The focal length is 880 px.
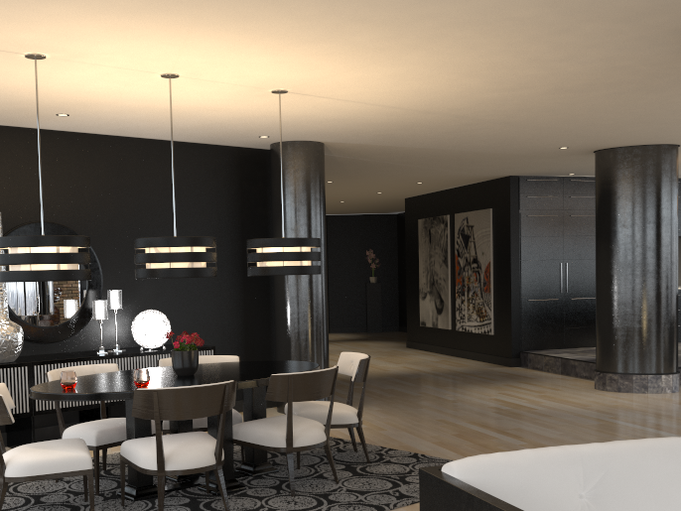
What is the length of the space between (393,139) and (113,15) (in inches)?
186

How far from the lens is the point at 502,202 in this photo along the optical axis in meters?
12.8

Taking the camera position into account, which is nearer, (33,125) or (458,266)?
(33,125)

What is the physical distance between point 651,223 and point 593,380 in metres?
2.26

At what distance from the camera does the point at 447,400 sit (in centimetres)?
950

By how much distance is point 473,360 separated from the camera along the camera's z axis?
13.6 meters

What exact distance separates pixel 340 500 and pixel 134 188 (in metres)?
4.12

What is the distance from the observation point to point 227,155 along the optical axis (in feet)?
29.5

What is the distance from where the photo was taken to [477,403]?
9.25 metres

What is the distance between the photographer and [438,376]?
11.6 m

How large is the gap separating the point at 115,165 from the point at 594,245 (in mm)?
7607

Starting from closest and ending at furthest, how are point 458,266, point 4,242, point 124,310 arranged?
point 4,242, point 124,310, point 458,266

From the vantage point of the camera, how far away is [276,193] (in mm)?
8870

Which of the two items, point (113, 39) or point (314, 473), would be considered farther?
point (314, 473)

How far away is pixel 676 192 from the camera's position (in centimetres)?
981

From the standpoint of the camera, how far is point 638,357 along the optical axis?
9.74 meters

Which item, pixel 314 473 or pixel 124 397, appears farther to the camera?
pixel 314 473

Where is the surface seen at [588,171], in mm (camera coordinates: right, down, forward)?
(3418, -1153, 12302)

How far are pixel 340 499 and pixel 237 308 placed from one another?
12.8 feet

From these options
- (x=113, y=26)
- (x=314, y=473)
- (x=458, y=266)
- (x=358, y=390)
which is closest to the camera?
(x=113, y=26)

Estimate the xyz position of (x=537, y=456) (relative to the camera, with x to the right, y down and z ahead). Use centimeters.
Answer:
(68, 69, 297)

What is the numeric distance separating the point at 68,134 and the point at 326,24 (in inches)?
154

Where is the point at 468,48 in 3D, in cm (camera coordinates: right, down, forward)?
(75, -122, 531)
